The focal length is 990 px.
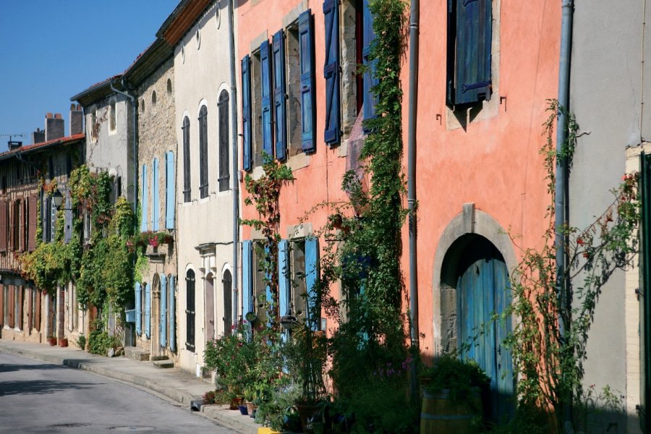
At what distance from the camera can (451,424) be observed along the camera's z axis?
778 cm

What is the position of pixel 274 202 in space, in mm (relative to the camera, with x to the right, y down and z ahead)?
(-746, -206, 14438)

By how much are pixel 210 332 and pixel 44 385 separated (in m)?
3.15

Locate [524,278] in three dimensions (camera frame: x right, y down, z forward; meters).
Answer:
(1.54, 0.48, 7.66)

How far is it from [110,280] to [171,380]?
779cm

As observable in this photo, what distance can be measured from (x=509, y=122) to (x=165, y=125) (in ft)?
47.5

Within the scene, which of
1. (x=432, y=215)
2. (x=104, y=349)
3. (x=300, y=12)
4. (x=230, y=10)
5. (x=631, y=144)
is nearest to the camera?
(x=631, y=144)

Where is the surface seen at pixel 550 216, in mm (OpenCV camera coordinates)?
(1670, -3, 7336)

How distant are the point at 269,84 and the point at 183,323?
7312 mm

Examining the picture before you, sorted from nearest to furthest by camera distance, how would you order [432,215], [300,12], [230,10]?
[432,215], [300,12], [230,10]

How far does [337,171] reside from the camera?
11.9 metres

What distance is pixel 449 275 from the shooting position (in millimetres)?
9250

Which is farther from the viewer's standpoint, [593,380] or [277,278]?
[277,278]

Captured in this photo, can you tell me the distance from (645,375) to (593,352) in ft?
1.74

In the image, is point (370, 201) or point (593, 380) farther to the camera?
point (370, 201)

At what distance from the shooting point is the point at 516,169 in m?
7.88

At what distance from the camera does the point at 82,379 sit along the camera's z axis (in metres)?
19.5

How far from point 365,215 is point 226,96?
661 cm

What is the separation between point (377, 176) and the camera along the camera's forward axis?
33.9ft

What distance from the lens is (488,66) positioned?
27.0ft

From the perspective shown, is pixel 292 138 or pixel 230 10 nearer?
pixel 292 138

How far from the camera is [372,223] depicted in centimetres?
1043

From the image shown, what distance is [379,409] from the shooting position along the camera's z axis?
9.11m
